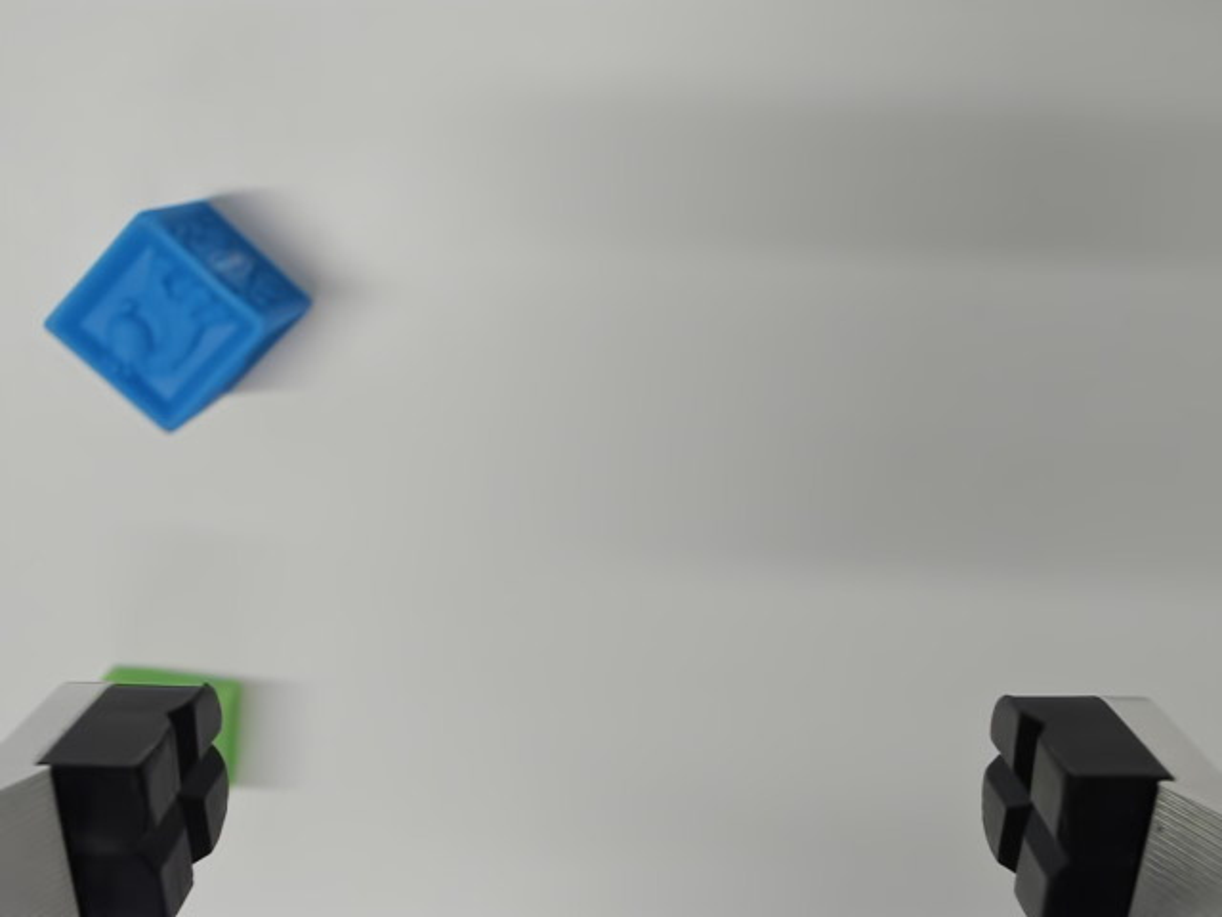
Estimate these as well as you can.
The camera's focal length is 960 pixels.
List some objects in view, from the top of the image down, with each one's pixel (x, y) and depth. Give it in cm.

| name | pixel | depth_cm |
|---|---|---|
| blue cube block | [182, 304] | 32.6 |
| green block | [228, 690] | 42.3 |

